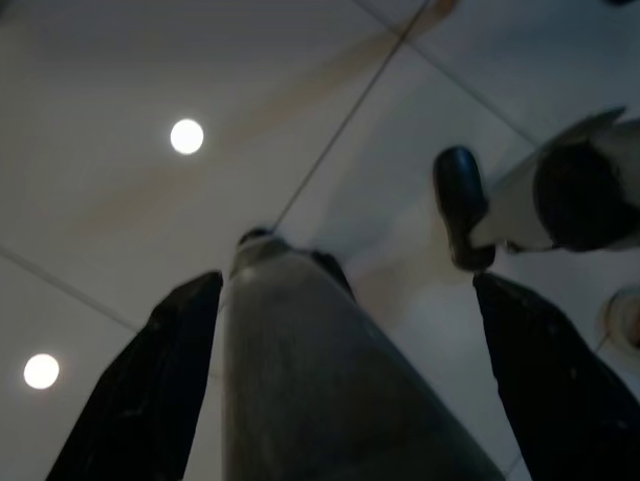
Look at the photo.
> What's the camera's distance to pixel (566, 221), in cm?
The depth is 33.8 cm.
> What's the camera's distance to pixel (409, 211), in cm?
The depth is 67.2 cm.
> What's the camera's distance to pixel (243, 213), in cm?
The depth is 63.5 cm.
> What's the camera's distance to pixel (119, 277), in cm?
The depth is 63.1 cm.
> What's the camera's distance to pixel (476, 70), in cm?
The depth is 64.3 cm.
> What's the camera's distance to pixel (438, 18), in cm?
The depth is 61.9 cm.
